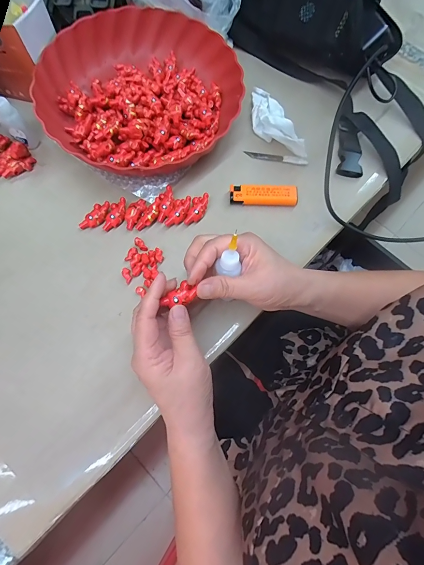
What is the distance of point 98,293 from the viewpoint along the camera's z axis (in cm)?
33.8

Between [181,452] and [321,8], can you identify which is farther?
[321,8]

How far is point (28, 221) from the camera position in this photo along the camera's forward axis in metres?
0.362

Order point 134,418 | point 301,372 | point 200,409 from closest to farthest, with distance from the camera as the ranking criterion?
point 200,409, point 134,418, point 301,372

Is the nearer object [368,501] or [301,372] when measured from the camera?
[368,501]

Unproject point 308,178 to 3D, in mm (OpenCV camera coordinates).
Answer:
(124, -134, 392)

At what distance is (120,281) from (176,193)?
0.419 ft

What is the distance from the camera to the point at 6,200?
14.77 inches

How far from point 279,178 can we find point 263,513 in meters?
0.348

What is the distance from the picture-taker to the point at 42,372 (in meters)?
0.307

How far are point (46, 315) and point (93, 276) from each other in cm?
6.2

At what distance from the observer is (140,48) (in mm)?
424

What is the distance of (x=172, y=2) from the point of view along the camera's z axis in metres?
0.381

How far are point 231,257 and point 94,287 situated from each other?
0.543ft

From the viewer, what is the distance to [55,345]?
1.039 feet

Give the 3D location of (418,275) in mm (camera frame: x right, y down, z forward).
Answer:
(224, -7, 330)

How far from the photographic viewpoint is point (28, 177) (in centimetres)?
38.7

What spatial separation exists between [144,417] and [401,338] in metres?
0.238

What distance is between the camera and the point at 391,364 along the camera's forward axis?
0.219 m

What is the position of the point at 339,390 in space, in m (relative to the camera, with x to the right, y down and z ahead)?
(0.097, 0.082, 0.232)

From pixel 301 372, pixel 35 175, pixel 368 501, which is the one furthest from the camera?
pixel 35 175

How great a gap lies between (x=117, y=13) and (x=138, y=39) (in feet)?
0.115

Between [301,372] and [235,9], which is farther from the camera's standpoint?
[235,9]
